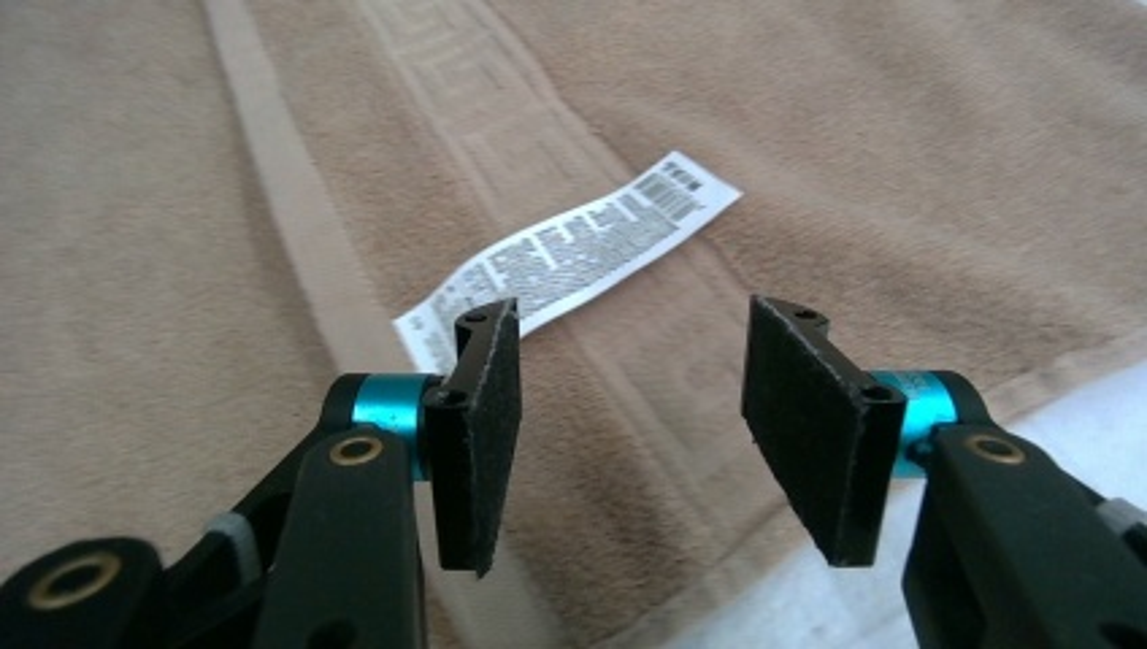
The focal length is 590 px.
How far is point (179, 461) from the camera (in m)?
0.149
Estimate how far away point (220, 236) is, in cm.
18.7
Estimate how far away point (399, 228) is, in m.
0.182
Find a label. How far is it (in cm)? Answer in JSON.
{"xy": [566, 255], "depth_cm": 17.0}
